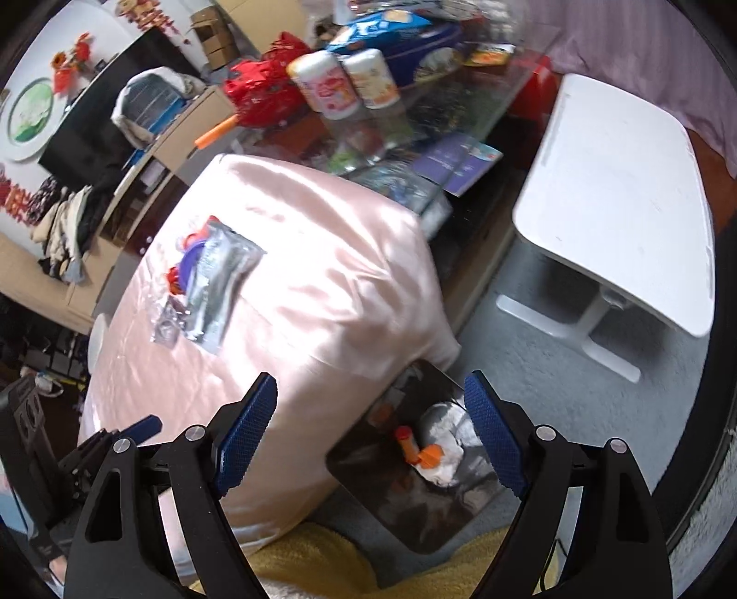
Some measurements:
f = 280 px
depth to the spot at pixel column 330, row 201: 24.7 centimeters
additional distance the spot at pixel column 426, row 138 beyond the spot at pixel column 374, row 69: 15.5 centimeters
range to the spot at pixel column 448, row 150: 41.9 centimeters
